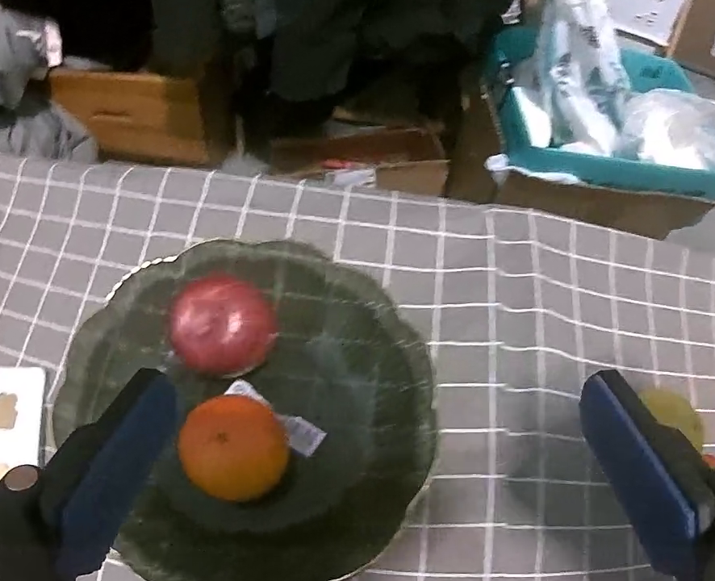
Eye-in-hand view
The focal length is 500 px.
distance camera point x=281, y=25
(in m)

About 0.499 m

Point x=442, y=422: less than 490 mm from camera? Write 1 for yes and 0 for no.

1

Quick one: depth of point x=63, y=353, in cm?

About 33.7 cm

